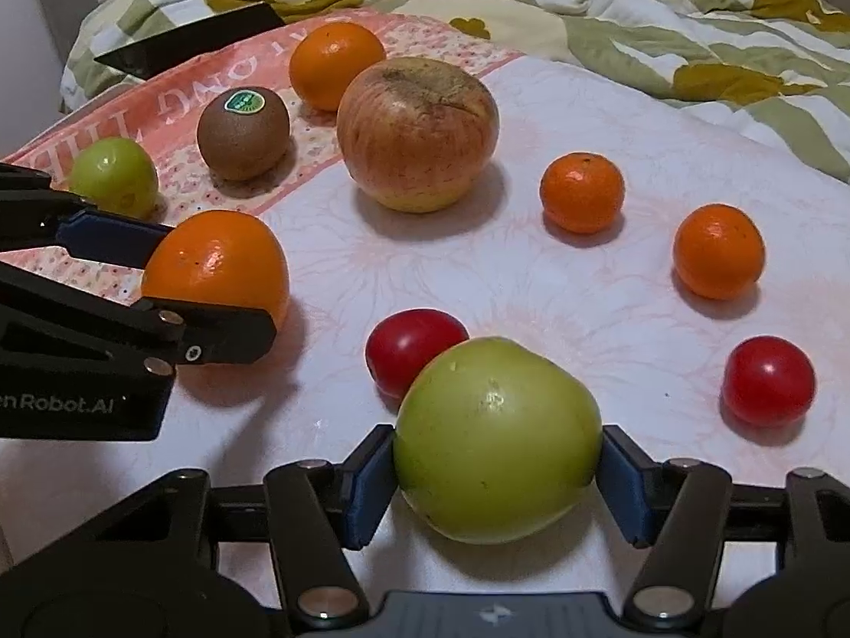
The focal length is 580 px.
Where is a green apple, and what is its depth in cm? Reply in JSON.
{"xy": [495, 450], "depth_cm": 11.7}
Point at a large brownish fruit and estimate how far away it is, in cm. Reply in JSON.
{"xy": [415, 122], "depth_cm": 21.2}
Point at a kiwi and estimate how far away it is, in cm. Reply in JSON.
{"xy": [245, 125], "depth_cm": 25.9}
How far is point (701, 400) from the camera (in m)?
0.19
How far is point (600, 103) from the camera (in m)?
0.32
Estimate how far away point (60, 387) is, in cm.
8.9
